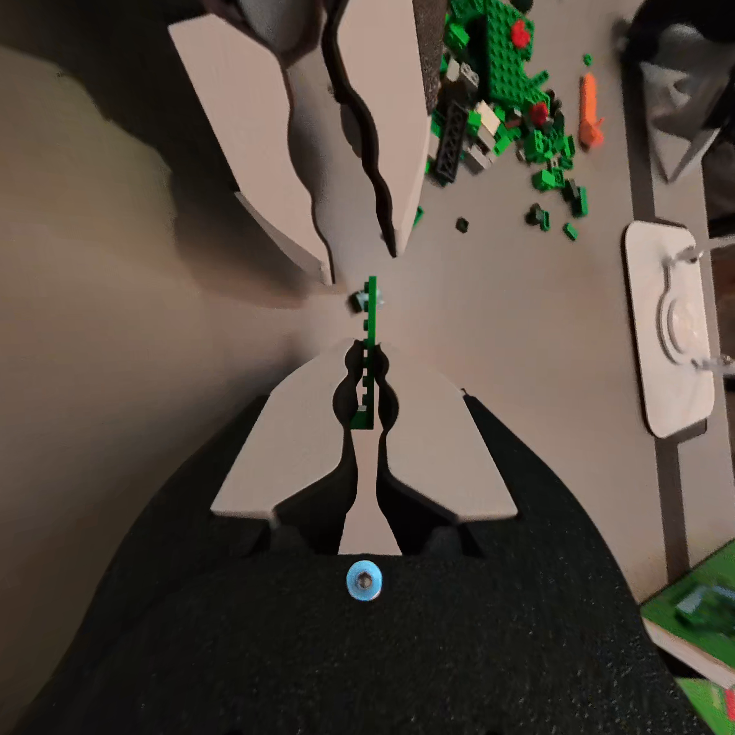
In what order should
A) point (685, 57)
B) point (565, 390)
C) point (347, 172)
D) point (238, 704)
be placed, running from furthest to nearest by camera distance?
point (685, 57)
point (565, 390)
point (347, 172)
point (238, 704)

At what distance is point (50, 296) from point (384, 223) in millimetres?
140

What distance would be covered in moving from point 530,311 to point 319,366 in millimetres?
208

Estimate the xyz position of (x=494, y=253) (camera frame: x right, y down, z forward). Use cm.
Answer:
(9.5, -8.6, 23.2)

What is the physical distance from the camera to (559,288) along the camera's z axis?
0.264m

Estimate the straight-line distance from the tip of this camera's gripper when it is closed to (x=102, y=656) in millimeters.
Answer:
118

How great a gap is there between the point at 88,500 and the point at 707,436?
584 millimetres

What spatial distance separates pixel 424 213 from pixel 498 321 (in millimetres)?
94

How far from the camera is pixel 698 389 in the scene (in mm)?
362

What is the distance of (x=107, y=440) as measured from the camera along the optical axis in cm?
12.8

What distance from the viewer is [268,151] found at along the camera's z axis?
106 mm

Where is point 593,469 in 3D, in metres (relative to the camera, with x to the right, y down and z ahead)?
(0.200, 0.090, 0.273)

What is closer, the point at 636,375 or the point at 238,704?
the point at 238,704

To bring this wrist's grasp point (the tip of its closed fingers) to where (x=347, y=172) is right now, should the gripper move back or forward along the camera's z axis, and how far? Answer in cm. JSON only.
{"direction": "forward", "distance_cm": 3.9}

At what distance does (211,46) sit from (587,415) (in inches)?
13.02

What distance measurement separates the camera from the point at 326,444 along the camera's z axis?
3.08 inches

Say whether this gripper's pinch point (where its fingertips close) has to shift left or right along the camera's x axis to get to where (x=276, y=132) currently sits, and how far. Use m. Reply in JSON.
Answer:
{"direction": "left", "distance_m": 0.031}

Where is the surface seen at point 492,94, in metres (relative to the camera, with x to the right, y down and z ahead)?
(0.088, -0.192, 0.218)

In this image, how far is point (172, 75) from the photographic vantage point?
89 mm

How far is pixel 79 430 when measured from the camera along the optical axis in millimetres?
124

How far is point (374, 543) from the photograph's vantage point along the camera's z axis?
0.178 metres

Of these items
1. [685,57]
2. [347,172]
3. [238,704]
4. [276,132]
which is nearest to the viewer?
[238,704]

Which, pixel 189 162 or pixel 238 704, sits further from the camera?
pixel 189 162

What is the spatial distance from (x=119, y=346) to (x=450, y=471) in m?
0.142

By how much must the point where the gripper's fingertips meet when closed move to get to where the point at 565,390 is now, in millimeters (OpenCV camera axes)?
(167, 29, 118)

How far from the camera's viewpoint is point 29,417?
0.118 metres

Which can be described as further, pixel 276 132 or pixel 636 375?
pixel 636 375
